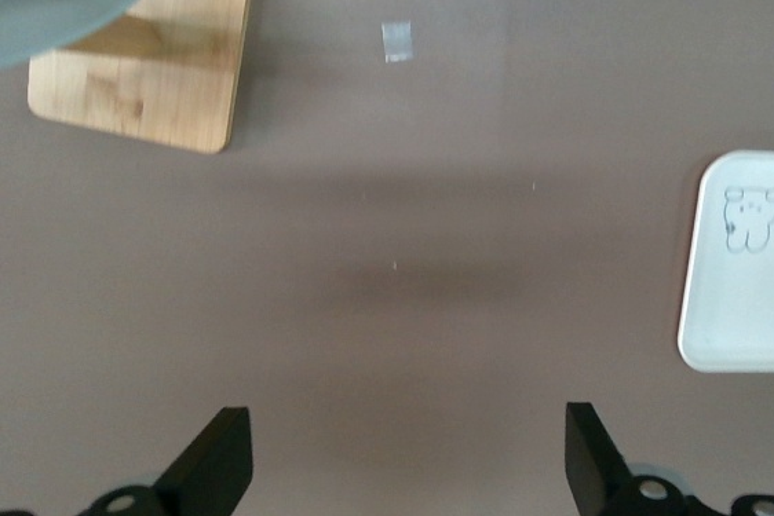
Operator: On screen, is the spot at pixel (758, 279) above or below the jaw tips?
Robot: above
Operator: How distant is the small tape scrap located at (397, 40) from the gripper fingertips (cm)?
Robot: 35.6
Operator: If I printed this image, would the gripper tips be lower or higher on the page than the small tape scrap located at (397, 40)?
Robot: lower
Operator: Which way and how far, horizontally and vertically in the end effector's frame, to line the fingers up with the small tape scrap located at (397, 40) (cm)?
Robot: left by 3.1, up by 18.4
